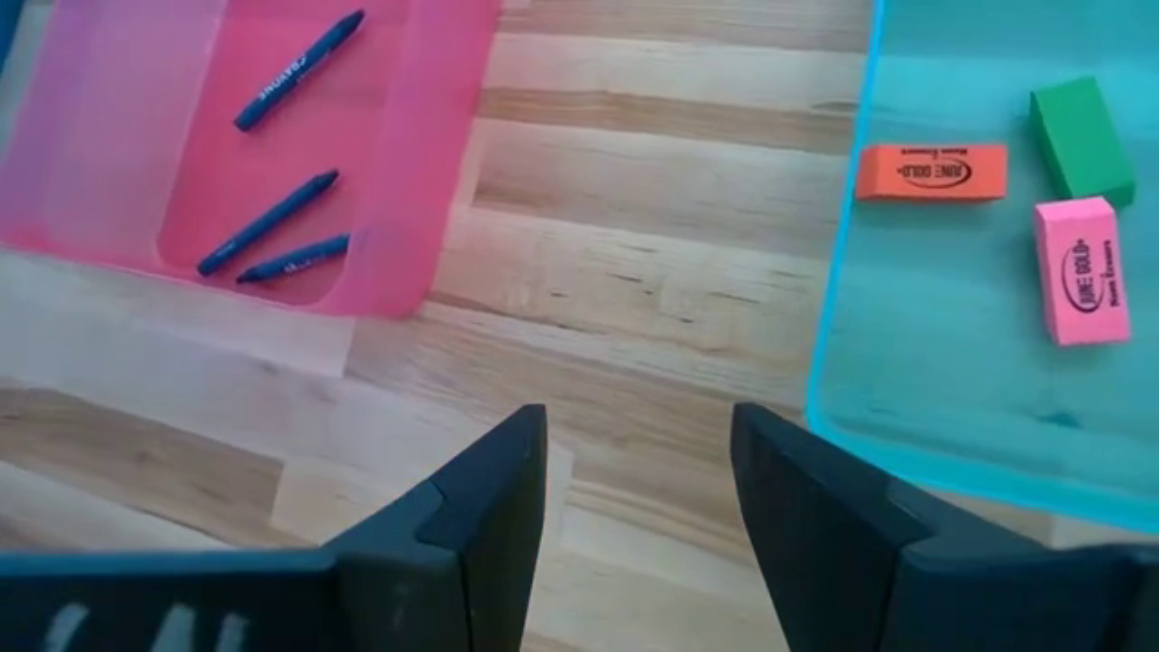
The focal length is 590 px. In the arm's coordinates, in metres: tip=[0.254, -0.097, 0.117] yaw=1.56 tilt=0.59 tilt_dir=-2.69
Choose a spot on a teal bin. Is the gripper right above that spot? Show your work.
Teal bin: at (1004, 417)
Spot straight below the gripper: (714, 428)
Offset right in the picture ≈ 0.102 m
Offset up in the picture ≈ 0.003 m
Picture right, in the arm's axes = (cos(yaw), sin(yaw)) = (cos(1.56), sin(1.56)) = (0.011, 1.000)
Picture up, in the arm's axes = (-sin(yaw), cos(yaw)) = (-1.000, 0.011)
Move = offset right × picture right + offset up × picture up = 0.102 × (0.011, 1.000) + 0.003 × (-1.000, 0.011) = (-0.002, 0.102) m
New position = tip + move = (0.254, -0.097) + (-0.002, 0.102) = (0.252, 0.005) m
Length of the move = √((-0.002)² + 0.102²) = 0.102 m
Lined up (within 0.02 m)? 0.102 ≥ 0.02, so no
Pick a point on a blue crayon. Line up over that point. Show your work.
Blue crayon: at (316, 187)
Spot straight below the gripper: (714, 428)
Offset right in the picture ≈ -0.187 m
Offset up in the picture ≈ 0.116 m
Picture right, in the arm's axes = (cos(yaw), sin(yaw)) = (cos(1.56), sin(1.56)) = (0.011, 1.000)
Picture up, in the arm's axes = (-sin(yaw), cos(yaw)) = (-1.000, 0.011)
Move = offset right × picture right + offset up × picture up = -0.187 × (0.011, 1.000) + 0.116 × (-1.000, 0.011) = (-0.118, -0.186) m
New position = tip + move = (0.254, -0.097) + (-0.118, -0.186) = (0.136, -0.283) m
Length of the move = √((-0.118)² + (-0.186)²) = 0.220 m
Already lined up (within 0.02 m)? 0.220 ≥ 0.02, so no
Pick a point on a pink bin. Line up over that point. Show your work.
Pink bin: at (134, 172)
Spot straight below the gripper: (714, 428)
Offset right in the picture ≈ -0.286 m
Offset up in the picture ≈ 0.128 m
Picture right, in the arm's axes = (cos(yaw), sin(yaw)) = (cos(1.56), sin(1.56)) = (0.011, 1.000)
Picture up, in the arm's axes = (-sin(yaw), cos(yaw)) = (-1.000, 0.011)
Move = offset right × picture right + offset up × picture up = -0.286 × (0.011, 1.000) + 0.128 × (-1.000, 0.011) = (-0.131, -0.285) m
New position = tip + move = (0.254, -0.097) + (-0.131, -0.285) = (0.123, -0.382) m
Length of the move = √((-0.131)² + (-0.285)²) = 0.314 m
Already lined up (within 0.02 m)? 0.314 ≥ 0.02, so no
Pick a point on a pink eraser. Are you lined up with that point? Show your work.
Pink eraser: at (1076, 227)
Spot straight below the gripper: (714, 428)
Offset right in the picture ≈ 0.126 m
Offset up in the picture ≈ 0.068 m
Picture right, in the arm's axes = (cos(yaw), sin(yaw)) = (cos(1.56), sin(1.56)) = (0.011, 1.000)
Picture up, in the arm's axes = (-sin(yaw), cos(yaw)) = (-1.000, 0.011)
Move = offset right × picture right + offset up × picture up = 0.126 × (0.011, 1.000) + 0.068 × (-1.000, 0.011) = (-0.067, 0.127) m
New position = tip + move = (0.254, -0.097) + (-0.067, 0.127) = (0.187, 0.030) m
Length of the move = √((-0.067)² + 0.127²) = 0.144 m
Lined up (within 0.02 m)? 0.144 ≥ 0.02, so no
